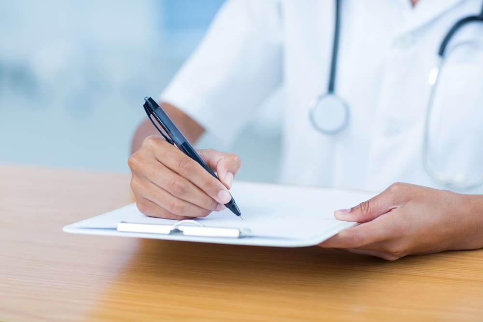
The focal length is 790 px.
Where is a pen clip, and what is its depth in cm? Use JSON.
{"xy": [157, 126], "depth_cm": 66.0}
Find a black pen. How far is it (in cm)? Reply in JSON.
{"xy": [179, 141], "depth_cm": 65.2}
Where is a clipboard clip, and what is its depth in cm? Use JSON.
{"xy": [183, 230], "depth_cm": 57.3}
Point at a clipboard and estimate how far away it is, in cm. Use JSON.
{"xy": [258, 222], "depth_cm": 62.3}
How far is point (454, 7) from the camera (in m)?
0.99
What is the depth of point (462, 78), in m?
0.97
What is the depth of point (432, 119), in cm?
97.9
